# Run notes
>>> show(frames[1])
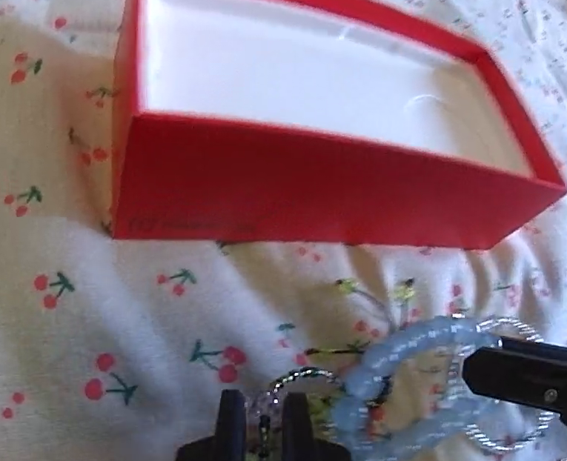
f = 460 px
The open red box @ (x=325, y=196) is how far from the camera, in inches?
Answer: 5.6
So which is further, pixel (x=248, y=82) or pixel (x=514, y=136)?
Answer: pixel (x=514, y=136)
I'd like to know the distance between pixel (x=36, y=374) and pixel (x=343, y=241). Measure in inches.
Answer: 4.6
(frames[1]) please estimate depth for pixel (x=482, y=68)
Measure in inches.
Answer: 8.4
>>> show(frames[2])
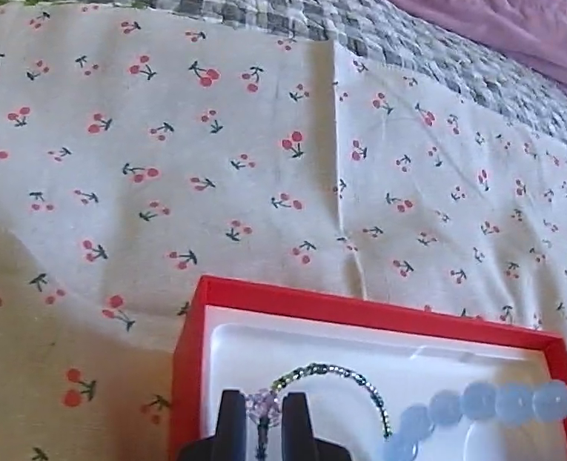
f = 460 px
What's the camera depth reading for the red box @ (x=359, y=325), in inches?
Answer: 6.4
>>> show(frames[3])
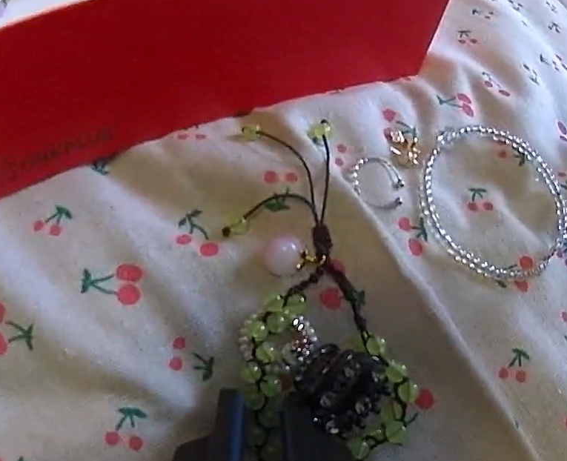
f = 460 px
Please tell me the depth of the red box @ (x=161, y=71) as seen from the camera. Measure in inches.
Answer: 4.9
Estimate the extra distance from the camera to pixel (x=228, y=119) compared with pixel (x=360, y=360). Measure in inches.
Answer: 1.8
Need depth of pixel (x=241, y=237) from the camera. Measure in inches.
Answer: 5.2
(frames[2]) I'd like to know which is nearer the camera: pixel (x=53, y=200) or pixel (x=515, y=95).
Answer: pixel (x=53, y=200)
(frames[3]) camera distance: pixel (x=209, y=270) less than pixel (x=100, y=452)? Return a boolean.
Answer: False
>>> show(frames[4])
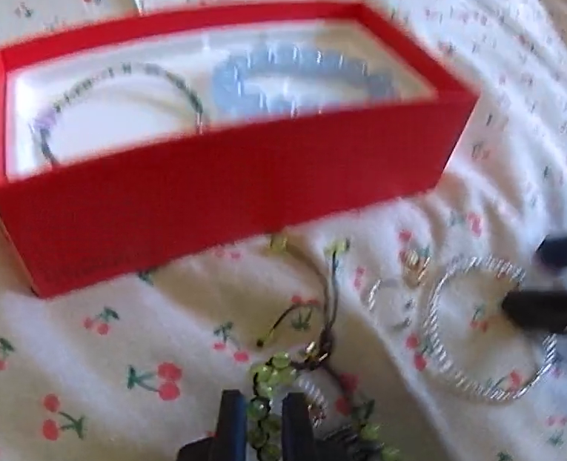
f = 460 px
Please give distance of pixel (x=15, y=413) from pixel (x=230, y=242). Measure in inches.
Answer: 3.9
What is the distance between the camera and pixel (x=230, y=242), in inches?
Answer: 6.7
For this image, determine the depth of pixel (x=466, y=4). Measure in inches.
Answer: 13.4
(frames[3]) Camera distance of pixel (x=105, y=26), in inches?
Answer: 4.0
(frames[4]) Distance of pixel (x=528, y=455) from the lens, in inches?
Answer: 5.3
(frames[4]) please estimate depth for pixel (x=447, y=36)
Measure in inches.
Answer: 11.5
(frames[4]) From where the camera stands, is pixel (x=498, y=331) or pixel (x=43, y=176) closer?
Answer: pixel (x=43, y=176)
